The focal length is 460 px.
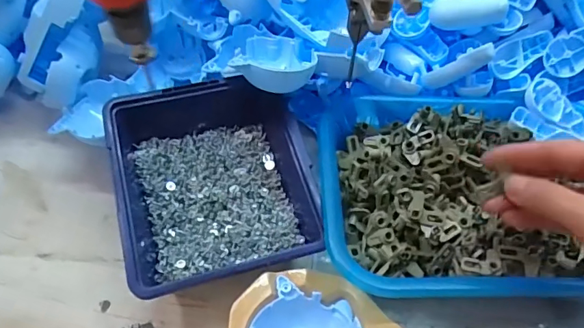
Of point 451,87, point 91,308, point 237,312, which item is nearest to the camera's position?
point 237,312

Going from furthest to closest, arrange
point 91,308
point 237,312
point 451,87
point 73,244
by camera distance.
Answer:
1. point 451,87
2. point 73,244
3. point 91,308
4. point 237,312

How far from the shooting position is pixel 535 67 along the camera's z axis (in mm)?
430

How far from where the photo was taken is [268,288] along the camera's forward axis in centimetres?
31.1

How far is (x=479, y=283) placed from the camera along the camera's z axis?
325 mm

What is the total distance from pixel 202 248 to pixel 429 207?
0.18 m

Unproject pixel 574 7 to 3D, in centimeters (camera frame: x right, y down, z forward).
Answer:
(25.0, -13.9, 41.0)

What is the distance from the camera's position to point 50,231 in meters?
0.39

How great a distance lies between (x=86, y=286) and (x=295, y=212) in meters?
0.17

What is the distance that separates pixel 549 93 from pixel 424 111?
4.37 inches

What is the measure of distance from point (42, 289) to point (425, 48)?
38.8 cm

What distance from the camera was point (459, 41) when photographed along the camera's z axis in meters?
0.44

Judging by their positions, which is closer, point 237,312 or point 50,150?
point 237,312

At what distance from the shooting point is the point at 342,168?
388 mm

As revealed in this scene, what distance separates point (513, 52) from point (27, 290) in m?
0.46

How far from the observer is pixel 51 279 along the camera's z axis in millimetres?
357

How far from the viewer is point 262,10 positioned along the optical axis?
443mm

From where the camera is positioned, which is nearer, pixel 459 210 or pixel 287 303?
pixel 287 303

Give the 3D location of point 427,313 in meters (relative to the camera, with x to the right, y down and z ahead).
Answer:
(0.104, 0.116, 0.358)

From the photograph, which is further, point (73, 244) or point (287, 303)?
point (73, 244)

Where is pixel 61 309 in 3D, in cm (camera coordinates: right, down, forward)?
(-17.0, 10.7, 34.2)

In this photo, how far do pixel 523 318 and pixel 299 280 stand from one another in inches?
7.23

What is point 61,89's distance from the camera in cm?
41.3
